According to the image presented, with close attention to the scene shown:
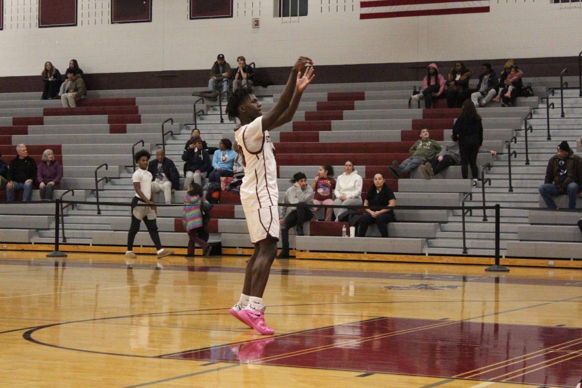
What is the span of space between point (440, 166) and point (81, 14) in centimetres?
1336

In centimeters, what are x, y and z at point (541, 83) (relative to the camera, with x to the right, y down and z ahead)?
(584, -257, 1942)

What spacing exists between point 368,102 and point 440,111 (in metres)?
1.99

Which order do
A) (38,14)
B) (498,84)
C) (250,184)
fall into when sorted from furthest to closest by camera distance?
(38,14) > (498,84) > (250,184)

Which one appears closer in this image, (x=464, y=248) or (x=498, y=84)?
(x=464, y=248)

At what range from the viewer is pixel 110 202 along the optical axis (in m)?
16.3

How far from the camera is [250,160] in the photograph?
21.8ft

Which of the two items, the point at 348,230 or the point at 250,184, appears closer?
the point at 250,184

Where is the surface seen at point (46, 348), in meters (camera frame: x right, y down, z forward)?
(-1.63, 1.03, 5.58)

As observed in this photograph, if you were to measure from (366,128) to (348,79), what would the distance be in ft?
10.6

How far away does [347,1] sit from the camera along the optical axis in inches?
856

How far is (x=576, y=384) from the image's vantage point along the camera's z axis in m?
4.41

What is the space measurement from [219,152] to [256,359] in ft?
40.5

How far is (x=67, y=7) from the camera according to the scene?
81.7 ft

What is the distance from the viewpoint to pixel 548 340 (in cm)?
599

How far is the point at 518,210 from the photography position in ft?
50.8

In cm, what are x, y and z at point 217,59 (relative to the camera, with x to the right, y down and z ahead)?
(-200, -362, 2256)

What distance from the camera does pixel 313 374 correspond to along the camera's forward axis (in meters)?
4.75

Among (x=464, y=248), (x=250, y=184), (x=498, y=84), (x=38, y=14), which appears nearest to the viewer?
(x=250, y=184)

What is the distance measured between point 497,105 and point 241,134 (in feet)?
43.3

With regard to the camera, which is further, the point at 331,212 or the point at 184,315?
the point at 331,212

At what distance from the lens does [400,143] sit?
57.7ft

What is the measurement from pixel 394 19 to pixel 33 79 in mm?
11142
